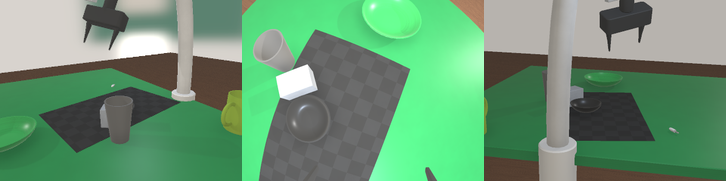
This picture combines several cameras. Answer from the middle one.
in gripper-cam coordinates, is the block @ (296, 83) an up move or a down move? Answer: Up
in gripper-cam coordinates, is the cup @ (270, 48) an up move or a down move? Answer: Up
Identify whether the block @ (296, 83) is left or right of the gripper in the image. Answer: Left
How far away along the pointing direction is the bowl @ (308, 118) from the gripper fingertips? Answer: 18.1 cm
